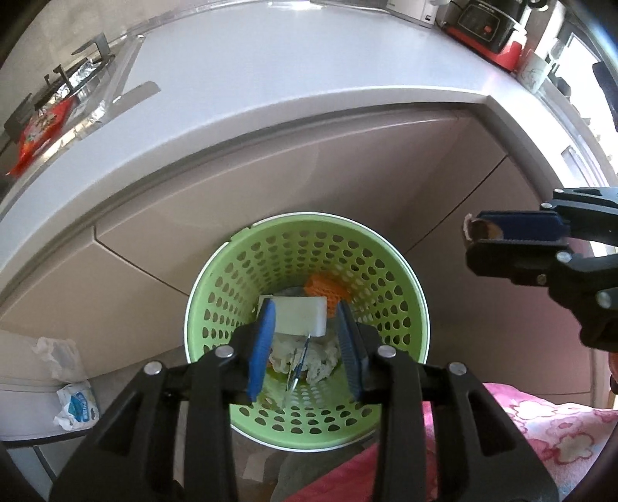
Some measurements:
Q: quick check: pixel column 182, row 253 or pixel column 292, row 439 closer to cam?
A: Pixel column 292, row 439.
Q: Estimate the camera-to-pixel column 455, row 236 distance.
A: About 398 mm.
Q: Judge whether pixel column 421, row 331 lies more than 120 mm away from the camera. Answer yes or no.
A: Yes.
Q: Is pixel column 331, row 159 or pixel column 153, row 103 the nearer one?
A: Pixel column 153, row 103.
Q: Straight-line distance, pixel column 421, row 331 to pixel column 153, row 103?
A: About 341 mm.
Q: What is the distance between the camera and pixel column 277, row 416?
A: About 245 mm.
